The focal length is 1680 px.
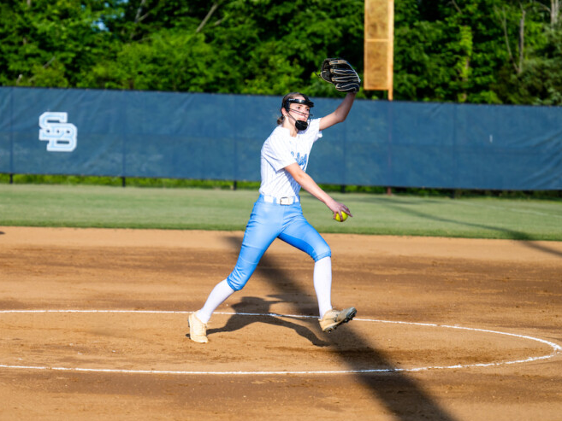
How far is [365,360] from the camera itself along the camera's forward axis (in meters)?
13.8

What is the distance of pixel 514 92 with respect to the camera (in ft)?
258

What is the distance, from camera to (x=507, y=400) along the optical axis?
11.3 meters

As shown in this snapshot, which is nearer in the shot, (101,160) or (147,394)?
(147,394)

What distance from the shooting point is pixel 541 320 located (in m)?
18.1

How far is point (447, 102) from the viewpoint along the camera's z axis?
58.1m

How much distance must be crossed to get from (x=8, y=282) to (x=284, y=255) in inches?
305

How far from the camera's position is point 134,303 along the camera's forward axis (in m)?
19.3

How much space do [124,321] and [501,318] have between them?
4.20 meters

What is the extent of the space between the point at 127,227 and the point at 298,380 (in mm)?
22948

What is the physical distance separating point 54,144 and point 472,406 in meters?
47.1

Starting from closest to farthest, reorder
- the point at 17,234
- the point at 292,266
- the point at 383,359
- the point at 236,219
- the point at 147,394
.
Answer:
the point at 147,394 < the point at 383,359 < the point at 292,266 < the point at 17,234 < the point at 236,219

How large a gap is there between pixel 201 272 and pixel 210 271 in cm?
38

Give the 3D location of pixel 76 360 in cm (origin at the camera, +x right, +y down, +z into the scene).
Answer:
(-163, 120, 1338)

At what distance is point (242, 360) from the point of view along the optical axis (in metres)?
13.6

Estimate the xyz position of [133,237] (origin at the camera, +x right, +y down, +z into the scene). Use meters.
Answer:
(-2.82, 0.52, 32.23)

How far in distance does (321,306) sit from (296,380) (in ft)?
5.31

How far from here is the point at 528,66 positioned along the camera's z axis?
76259 millimetres

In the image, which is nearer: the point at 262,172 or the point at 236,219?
the point at 262,172

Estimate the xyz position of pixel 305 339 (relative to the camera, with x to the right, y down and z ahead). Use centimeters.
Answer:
(23, 119, 1555)

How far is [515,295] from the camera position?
856 inches

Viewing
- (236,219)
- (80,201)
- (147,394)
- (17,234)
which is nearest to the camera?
(147,394)

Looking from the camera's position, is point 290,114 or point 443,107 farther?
point 443,107
